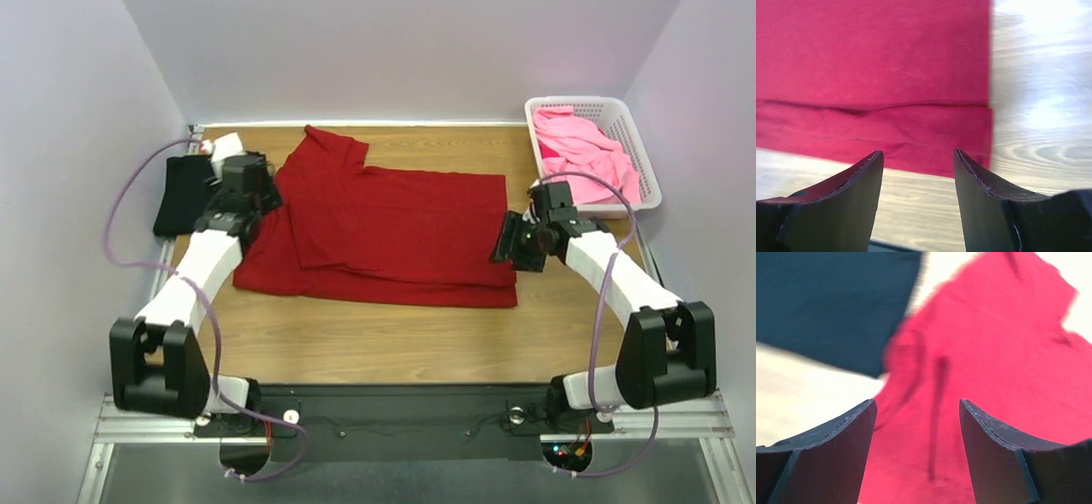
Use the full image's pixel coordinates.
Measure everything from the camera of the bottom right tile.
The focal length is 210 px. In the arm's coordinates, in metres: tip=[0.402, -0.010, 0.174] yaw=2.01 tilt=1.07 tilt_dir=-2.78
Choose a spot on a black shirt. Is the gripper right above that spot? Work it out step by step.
Black shirt: pixel (829, 299)
Where the gripper would land: (907, 409)
Gap right in the picture ≈ -0.110 m
Gap up in the picture ≈ 0.153 m
Picture right, in the arm's axes = (cos(yaw), sin(yaw)) = (cos(2.01), sin(2.01)) = (-0.425, 0.905)
Picture up, in the arm's axes = (-sin(yaw), cos(yaw)) = (-0.905, -0.425)
Move = gap right × picture right + gap up × picture up = -0.110 × (-0.425, 0.905) + 0.153 × (-0.905, -0.425) = (-0.092, -0.165) m
Goal = tip + move = (0.402, -0.010) + (-0.092, -0.165) = (0.310, -0.175) m
Length of the move = √((-0.092)² + (-0.165)²) = 0.189 m
Lined up (within 0.02 m)? 0.189 ≥ 0.02, so no
